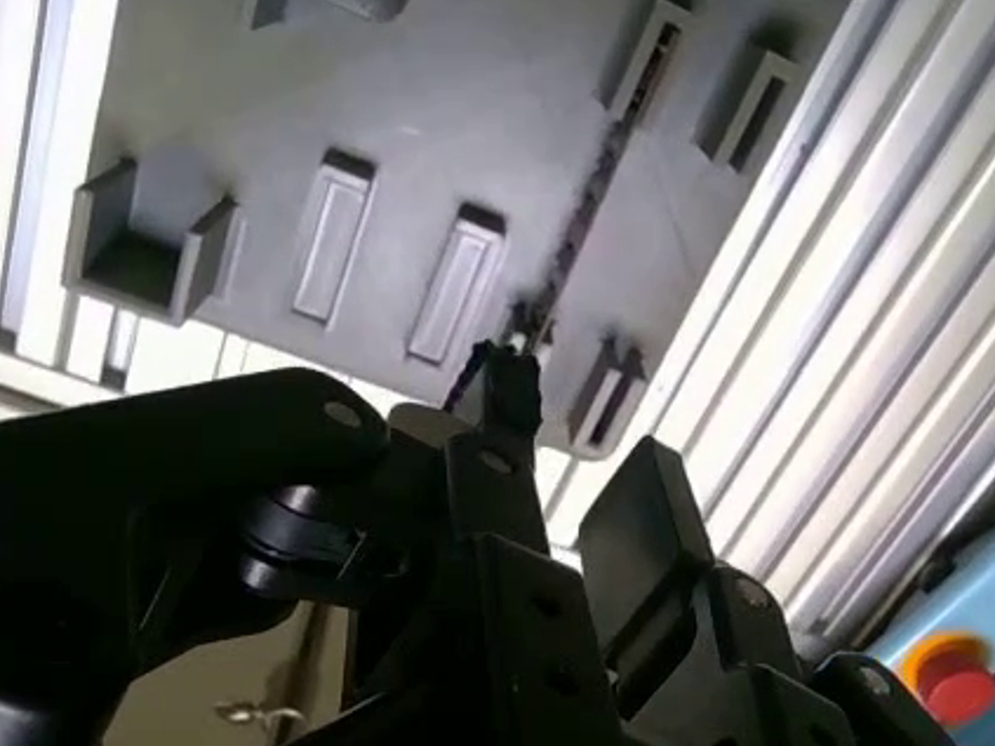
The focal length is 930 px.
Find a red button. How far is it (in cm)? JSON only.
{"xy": [956, 685], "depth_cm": 36.6}
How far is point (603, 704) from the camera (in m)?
0.08
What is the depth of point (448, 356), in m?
0.34
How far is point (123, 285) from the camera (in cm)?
29.4
